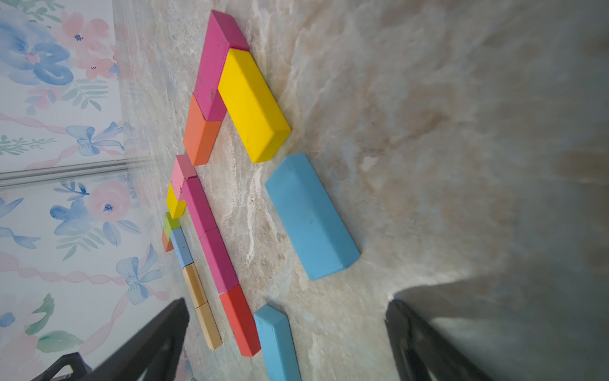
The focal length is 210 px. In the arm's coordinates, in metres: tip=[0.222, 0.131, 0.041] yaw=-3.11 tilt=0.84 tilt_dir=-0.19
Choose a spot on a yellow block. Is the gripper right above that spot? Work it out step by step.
Yellow block: pixel (263, 129)
Where the gripper would land: (339, 276)
Error right in the image ≈ -0.045 m
Error up in the image ≈ 0.071 m
Image right, in the arm's axes = (cos(yaw), sin(yaw)) = (cos(-3.11), sin(-3.11)) = (-1.000, -0.032)
Image up, in the arm's axes = (-sin(yaw), cos(yaw)) = (0.032, -1.000)
Move = error right * image right + error up * image up = -0.045 * (-1.000, -0.032) + 0.071 * (0.032, -1.000) = (0.047, -0.070) m
Goal = tip + move = (0.222, 0.131) + (0.047, -0.070) = (0.269, 0.061) m
Distance to move = sqrt(0.047^2 + (-0.070)^2) = 0.084 m
Lined up (within 0.02 m)? 0.084 >= 0.02, so no
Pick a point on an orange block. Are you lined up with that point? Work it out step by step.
Orange block: pixel (201, 130)
Where the gripper would land: (339, 276)
Error right in the image ≈ -0.131 m
Error up in the image ≈ 0.068 m
Image right, in the arm's axes = (cos(yaw), sin(yaw)) = (cos(-3.11), sin(-3.11)) = (-1.000, -0.032)
Image up, in the arm's axes = (-sin(yaw), cos(yaw)) = (0.032, -1.000)
Move = error right * image right + error up * image up = -0.131 * (-1.000, -0.032) + 0.068 * (0.032, -1.000) = (0.133, -0.064) m
Goal = tip + move = (0.222, 0.131) + (0.133, -0.064) = (0.355, 0.067) m
Distance to move = sqrt(0.133^2 + (-0.064)^2) = 0.148 m
Lined up (within 0.02 m)? 0.148 >= 0.02, so no
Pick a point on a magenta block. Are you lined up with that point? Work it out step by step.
Magenta block: pixel (225, 37)
Where the gripper would land: (339, 276)
Error right in the image ≈ -0.078 m
Error up in the image ≈ 0.120 m
Image right, in the arm's axes = (cos(yaw), sin(yaw)) = (cos(-3.11), sin(-3.11)) = (-1.000, -0.032)
Image up, in the arm's axes = (-sin(yaw), cos(yaw)) = (0.032, -1.000)
Move = error right * image right + error up * image up = -0.078 * (-1.000, -0.032) + 0.120 * (0.032, -1.000) = (0.082, -0.118) m
Goal = tip + move = (0.222, 0.131) + (0.082, -0.118) = (0.304, 0.013) m
Distance to move = sqrt(0.082^2 + (-0.118)^2) = 0.144 m
Lined up (within 0.02 m)? 0.144 >= 0.02, so no
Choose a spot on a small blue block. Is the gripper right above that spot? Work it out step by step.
Small blue block: pixel (180, 246)
Where the gripper would land: (339, 276)
Error right in the image ≈ -0.286 m
Error up in the image ≈ -0.104 m, ignoring height (the point only appears above the landing spot because of the viewpoint)
Image right, in the arm's axes = (cos(yaw), sin(yaw)) = (cos(-3.11), sin(-3.11)) = (-1.000, -0.032)
Image up, in the arm's axes = (-sin(yaw), cos(yaw)) = (0.032, -1.000)
Move = error right * image right + error up * image up = -0.286 * (-1.000, -0.032) + (-0.104) * (0.032, -1.000) = (0.283, 0.113) m
Goal = tip + move = (0.222, 0.131) + (0.283, 0.113) = (0.505, 0.244) m
Distance to move = sqrt(0.283^2 + 0.113^2) = 0.305 m
Lined up (within 0.02 m)? 0.305 >= 0.02, so no
